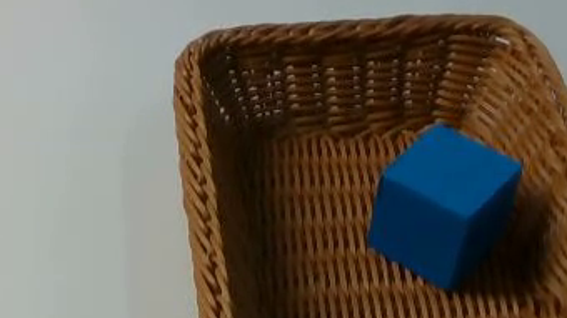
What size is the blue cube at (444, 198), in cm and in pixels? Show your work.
True size ≈ 7.1 cm
Endpoints: (409, 269), (474, 140)
Size in pixels = √((474 − 409)² + (269 − 140)²) = 144 px
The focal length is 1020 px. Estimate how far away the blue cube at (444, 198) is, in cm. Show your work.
Distance from the camera = focal length × true size / size in pixels = 1020 × 7.1 / 144 = 50.3 cm
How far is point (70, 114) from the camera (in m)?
0.63
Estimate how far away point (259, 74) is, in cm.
58.2
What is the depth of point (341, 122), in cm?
60.0
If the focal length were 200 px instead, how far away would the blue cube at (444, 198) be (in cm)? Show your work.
Distance from the camera = focal length × true size / size in pixels = 200 × 7.1 / 144 = 9.9 cm
